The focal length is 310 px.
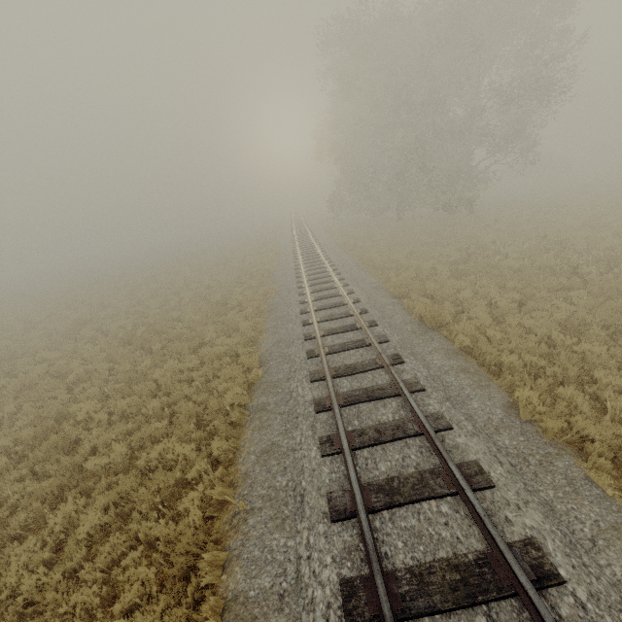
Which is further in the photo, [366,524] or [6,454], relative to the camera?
[6,454]

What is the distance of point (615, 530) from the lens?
399 cm

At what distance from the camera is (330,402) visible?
7.02 meters

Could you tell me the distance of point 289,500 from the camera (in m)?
5.23

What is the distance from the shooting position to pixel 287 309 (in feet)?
45.6

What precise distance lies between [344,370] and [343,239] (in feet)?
64.0

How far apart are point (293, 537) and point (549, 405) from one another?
211 inches

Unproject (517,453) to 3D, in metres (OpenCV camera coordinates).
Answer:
(3.48, 2.40, 5.24)

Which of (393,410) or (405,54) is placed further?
(405,54)

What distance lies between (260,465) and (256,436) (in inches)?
33.1

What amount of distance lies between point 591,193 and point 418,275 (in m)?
24.1

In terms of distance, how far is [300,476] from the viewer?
5527 mm

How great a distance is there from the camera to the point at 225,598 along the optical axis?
419 centimetres

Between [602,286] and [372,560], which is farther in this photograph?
[602,286]

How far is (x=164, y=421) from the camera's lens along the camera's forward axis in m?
8.02

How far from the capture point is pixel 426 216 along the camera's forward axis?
3197 centimetres

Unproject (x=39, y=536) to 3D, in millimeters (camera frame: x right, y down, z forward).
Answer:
(-5111, 4252, 5852)

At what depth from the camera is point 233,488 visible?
6.00m

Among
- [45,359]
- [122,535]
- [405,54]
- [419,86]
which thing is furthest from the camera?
[405,54]

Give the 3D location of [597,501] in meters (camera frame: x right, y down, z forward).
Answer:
(4.00, 2.65, 4.34)

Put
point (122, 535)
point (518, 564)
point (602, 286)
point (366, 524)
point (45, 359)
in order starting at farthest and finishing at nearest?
1. point (45, 359)
2. point (602, 286)
3. point (122, 535)
4. point (366, 524)
5. point (518, 564)
